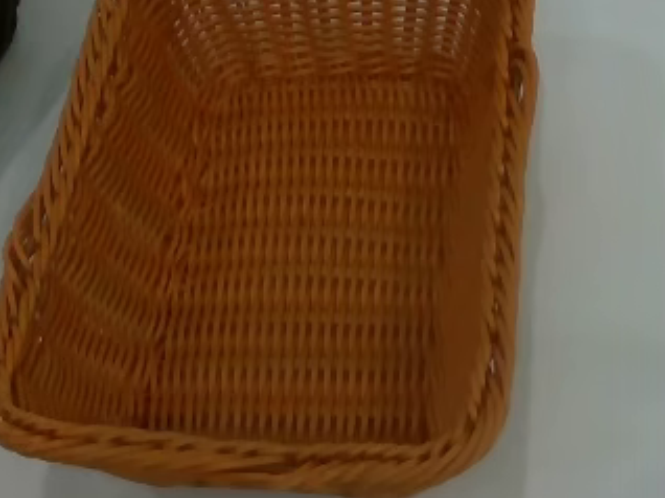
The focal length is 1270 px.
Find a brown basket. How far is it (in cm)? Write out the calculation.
Location: (258, 293)
Endpoints: (47, 166), (522, 206)
Size in pixels = sqrt((522 - 47)^2 + (206 - 166)^2) = 477 px
Physical size: about 18.7 cm
Distance = focal length * physical size / size in pixels = 1270 * 18.7 / 477 = 49.8 cm
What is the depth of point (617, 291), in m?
0.544
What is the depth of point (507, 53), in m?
0.495
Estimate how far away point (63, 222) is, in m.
0.494
